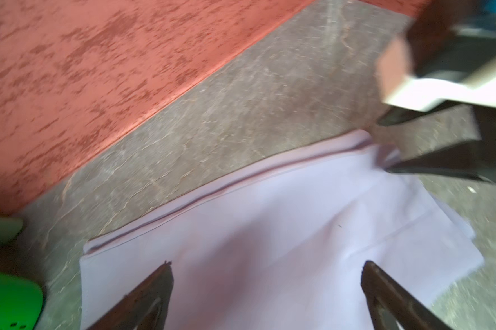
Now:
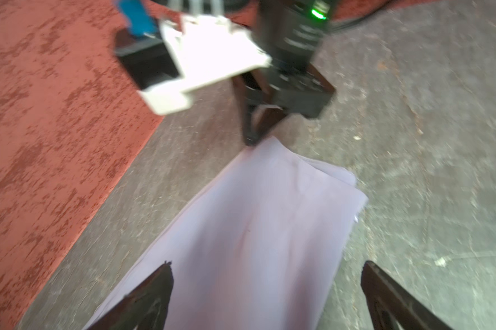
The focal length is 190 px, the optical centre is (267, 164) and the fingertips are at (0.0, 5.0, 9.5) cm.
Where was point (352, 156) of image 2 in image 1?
[459, 205]
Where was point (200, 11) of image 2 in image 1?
out of view
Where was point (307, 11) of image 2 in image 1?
out of view
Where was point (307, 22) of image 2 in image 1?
out of view
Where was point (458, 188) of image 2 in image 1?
out of view
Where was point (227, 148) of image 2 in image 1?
[317, 122]
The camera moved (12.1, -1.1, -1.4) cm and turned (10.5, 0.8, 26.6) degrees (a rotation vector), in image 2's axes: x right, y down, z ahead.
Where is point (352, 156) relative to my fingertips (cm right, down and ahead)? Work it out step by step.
In image 1: (459, 205)
Lens distortion: small
Without the rotation = (459, 205) rotated by (-10.5, -0.8, -26.6) degrees = (462, 149)
Disparity in x = 462 - 352 = 110 px
Pixels from centre = 462 - 267 = 195 px
Depth = (focal length · move right - pixels from centre · move ahead) / disparity = (190 · 12.1 - 195 · (-1.4)) / 110 = (2299 - (-273)) / 110 = 2572 / 110 = 23.4 cm
Right of the camera = (x - centre x) · depth / focal length = (352 - 267) · 23.4 / 190 = 10.5 cm
Down from the camera = (y - centre y) · depth / focal length = (156 - 164) · 23.4 / 190 = -1.0 cm
Offset = (right, down, depth) - fingertips = (10.5, -1.0, 23.4) - (0.0, 5.0, 9.5) = (10.5, -6.0, 13.9) cm
Between the fingers? no
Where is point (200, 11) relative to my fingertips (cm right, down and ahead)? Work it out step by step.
In image 1: out of view, so can't triangulate
Depth ≈ 11.7 cm
Right of the camera ≈ -4.1 cm
Down from the camera ≈ -8.8 cm
Offset = (right, down, depth) - fingertips = (-4.1, -8.8, 11.7) - (0.0, 5.0, 9.5) = (-4.1, -13.8, 2.2) cm
Between the fingers? no
